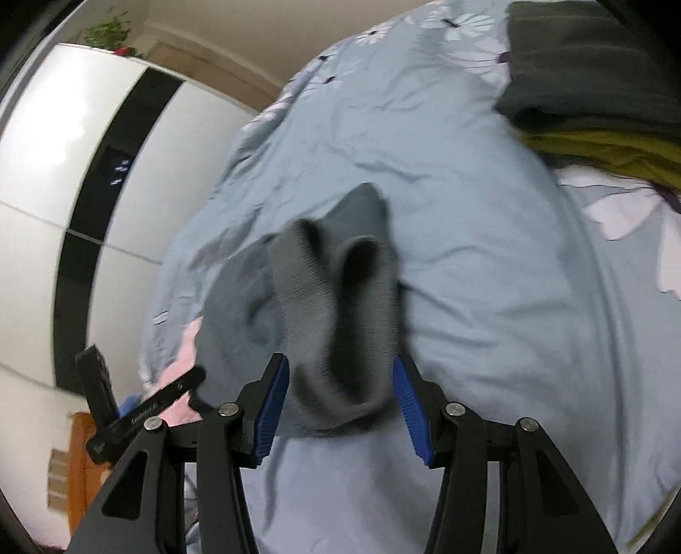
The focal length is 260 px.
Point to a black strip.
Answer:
[85,191]

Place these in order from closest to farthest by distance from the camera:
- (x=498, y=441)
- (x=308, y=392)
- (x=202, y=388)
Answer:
(x=498, y=441), (x=308, y=392), (x=202, y=388)

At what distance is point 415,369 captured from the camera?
0.103 metres

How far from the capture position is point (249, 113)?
1241mm

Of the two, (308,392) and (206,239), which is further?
(206,239)

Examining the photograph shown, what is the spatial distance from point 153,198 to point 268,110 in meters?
0.861

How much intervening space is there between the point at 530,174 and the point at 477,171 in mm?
41

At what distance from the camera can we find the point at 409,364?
10.7 cm

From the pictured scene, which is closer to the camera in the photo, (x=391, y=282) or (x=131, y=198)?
(x=391, y=282)

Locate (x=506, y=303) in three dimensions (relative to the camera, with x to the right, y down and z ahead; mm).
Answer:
(88, 6, 116)

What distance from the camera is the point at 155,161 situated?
3.352 ft

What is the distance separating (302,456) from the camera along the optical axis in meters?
0.174

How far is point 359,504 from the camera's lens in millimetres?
126

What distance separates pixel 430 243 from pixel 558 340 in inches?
4.04

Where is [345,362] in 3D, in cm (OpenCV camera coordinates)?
(0.4, 3.9, 14.4)

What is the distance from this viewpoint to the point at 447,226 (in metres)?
0.159

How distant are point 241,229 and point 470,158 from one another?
52.8cm

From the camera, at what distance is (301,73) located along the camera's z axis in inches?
26.63
